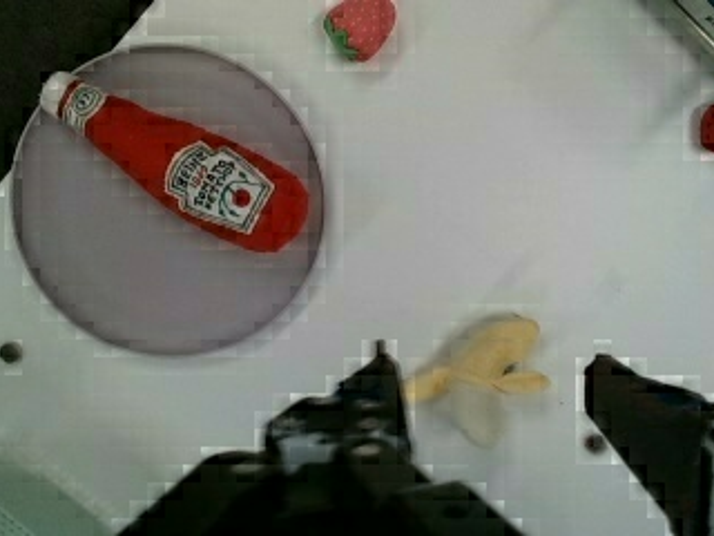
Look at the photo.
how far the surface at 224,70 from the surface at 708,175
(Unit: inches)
Approximately 16.4 in.
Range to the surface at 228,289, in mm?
Somewhere near 571 mm.
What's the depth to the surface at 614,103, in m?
That's 0.580 m.
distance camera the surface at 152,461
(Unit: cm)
That's 57.6 cm.
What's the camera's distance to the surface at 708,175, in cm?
Roughly 58.0 cm.
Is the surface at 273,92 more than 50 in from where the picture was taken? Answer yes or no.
no
